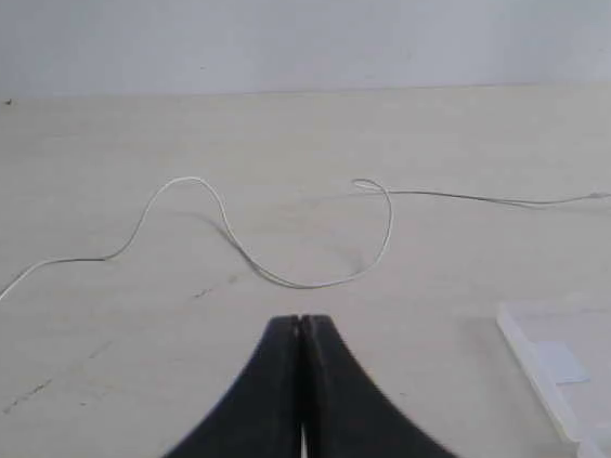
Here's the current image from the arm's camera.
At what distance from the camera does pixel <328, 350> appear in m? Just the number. 0.098
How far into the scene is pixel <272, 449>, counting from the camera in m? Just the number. 0.069
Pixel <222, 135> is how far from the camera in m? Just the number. 0.569
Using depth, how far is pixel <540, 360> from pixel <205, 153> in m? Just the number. 0.354
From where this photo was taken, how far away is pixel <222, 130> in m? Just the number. 0.580
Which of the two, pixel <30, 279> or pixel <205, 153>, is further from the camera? pixel <205, 153>
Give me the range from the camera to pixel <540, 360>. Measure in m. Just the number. 0.338
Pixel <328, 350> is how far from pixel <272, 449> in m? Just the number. 0.031
